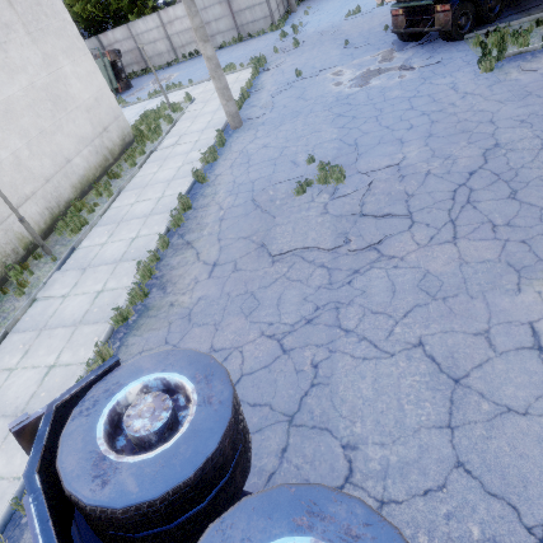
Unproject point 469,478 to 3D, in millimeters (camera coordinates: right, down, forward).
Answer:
(2061, 2125, 4552)

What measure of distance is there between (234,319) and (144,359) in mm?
3933

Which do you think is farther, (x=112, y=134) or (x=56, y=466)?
(x=112, y=134)

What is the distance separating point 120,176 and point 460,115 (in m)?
11.5

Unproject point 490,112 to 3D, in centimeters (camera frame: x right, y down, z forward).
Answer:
(540, -396, 982)

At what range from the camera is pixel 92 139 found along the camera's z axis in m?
15.1

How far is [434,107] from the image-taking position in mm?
10968

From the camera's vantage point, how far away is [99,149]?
15.5 m

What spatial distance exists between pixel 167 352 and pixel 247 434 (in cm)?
92

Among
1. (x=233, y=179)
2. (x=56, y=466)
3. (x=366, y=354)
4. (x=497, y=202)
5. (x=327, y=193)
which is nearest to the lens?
(x=56, y=466)

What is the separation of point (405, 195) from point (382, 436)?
5.07 m

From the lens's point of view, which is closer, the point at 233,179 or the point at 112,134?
the point at 233,179

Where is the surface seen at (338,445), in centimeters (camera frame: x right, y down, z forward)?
(81, 208, 522)

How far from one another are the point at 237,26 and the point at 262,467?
1237 inches

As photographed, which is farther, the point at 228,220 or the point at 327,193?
the point at 228,220

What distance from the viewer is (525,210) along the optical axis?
7.06 m

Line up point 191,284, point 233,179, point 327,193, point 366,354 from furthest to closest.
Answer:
1. point 233,179
2. point 327,193
3. point 191,284
4. point 366,354

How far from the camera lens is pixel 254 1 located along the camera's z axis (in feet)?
89.9

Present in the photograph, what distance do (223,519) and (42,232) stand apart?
499 inches

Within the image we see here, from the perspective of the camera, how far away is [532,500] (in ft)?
14.0

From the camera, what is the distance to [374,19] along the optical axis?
2066 centimetres

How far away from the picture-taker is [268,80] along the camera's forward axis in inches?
720

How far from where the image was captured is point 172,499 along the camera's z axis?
2554 mm
